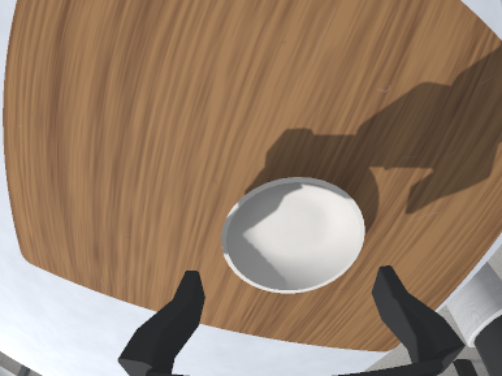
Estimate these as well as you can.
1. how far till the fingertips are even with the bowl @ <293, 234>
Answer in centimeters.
4.3
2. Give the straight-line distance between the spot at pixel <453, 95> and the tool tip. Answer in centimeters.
15.2
